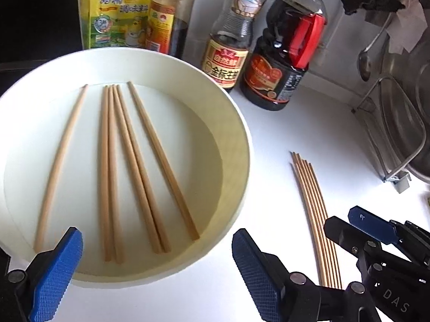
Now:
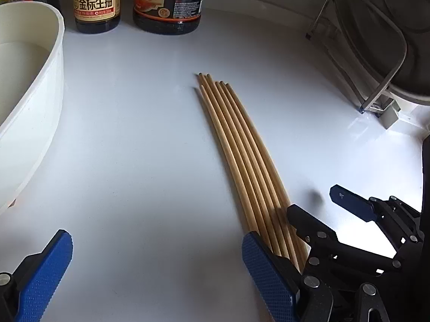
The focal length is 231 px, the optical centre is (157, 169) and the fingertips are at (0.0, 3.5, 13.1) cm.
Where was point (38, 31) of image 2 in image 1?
[186, 90]
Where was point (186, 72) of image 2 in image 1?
[284, 149]
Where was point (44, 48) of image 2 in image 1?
[188, 106]
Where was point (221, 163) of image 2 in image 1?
[307, 222]
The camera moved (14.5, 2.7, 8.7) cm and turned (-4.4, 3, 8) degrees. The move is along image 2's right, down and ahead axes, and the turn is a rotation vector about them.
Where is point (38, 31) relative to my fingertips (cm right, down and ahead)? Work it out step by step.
Match in image 1: (186, 90)
Lens distortion: too large to triangulate
Estimated depth: about 20.3 cm
Right of the camera: about -13.7 cm
Down from the camera: about -15.8 cm
Offset = (right, down, depth) - fingertips = (-13.7, -15.8, 20.3) - (0.0, 3.5, 13.1) = (-13.7, -19.3, 7.2) cm
Between the fingers? no
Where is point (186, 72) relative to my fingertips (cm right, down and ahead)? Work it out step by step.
Match in image 1: (284, 149)
Lens distortion: too large to triangulate
Estimated depth: about 24.8 cm
Right of the camera: about 3.3 cm
Down from the camera: about -11.2 cm
Offset = (right, down, depth) - fingertips = (3.3, -11.2, 24.8) - (0.0, 3.5, 13.1) = (3.3, -14.7, 11.7) cm
Between the fingers? no
